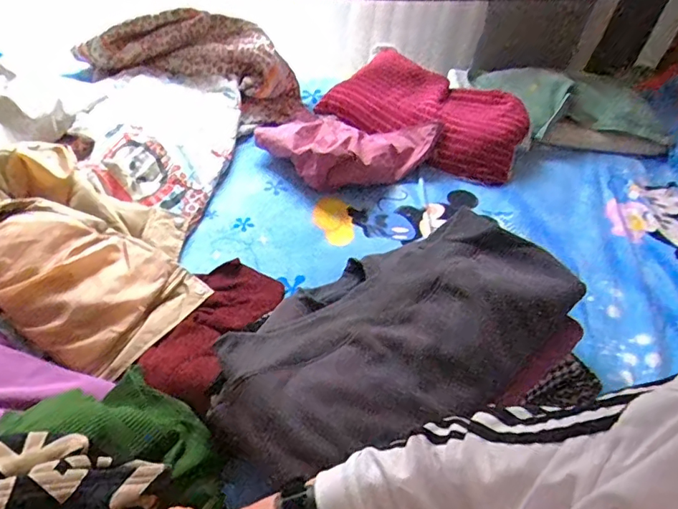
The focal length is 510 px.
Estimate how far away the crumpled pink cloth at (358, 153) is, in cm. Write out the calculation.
Edges: (253, 136), (438, 136)
Physical size ≈ 38.3 cm
Size in the image = 438 - 253 = 185 px
Depth = focal length * physical size / size in the image = 510 * 38.3 / 185 = 105.6 cm
